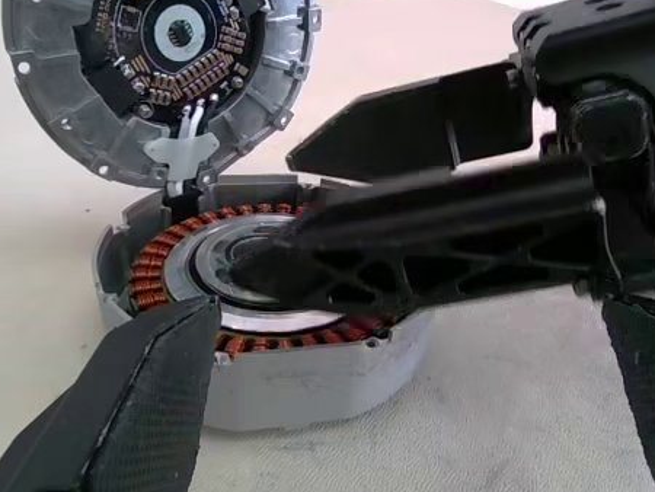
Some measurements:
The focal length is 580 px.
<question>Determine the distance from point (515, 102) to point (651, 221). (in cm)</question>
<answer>4.4 cm</answer>
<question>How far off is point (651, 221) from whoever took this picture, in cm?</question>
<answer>10.7 cm</answer>
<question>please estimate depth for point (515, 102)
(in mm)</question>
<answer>135 mm</answer>
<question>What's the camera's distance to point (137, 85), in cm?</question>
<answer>14.1 cm</answer>
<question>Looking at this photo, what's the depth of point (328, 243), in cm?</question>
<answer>9.6 cm</answer>
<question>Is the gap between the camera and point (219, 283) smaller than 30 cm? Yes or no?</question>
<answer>yes</answer>
